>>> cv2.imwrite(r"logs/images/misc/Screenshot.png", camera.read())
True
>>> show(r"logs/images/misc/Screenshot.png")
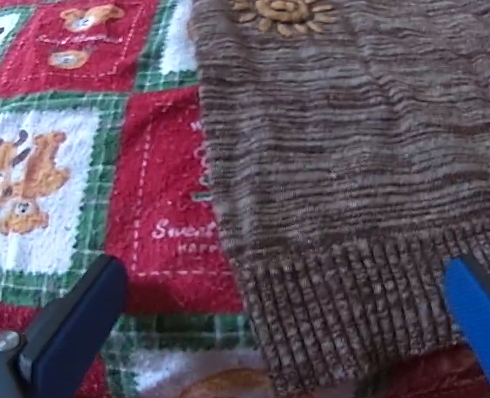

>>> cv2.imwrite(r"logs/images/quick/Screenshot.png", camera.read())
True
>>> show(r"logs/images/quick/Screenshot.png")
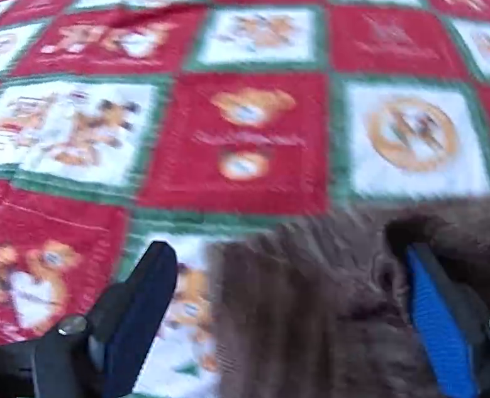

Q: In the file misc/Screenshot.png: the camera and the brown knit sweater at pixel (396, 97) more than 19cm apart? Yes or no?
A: No
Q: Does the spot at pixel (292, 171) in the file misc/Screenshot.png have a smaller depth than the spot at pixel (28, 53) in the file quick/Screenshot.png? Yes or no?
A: Yes
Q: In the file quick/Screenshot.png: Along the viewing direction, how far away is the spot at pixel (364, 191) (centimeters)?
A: Approx. 17.3cm
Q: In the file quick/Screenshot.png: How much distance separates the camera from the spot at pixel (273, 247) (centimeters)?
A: Approx. 15.1cm
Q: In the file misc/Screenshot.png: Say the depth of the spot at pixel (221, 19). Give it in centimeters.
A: Approx. 17.9cm
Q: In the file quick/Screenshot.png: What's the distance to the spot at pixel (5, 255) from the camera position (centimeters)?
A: Approx. 17.3cm
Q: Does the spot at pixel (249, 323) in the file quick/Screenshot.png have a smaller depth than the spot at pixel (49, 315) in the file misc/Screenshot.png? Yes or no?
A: No
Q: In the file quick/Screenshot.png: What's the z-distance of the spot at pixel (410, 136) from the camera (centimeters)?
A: Approx. 18.6cm
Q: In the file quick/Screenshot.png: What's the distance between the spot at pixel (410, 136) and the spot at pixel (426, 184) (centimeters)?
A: Approx. 3.0cm
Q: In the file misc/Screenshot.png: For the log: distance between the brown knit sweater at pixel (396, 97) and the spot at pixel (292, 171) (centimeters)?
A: Approx. 6.0cm
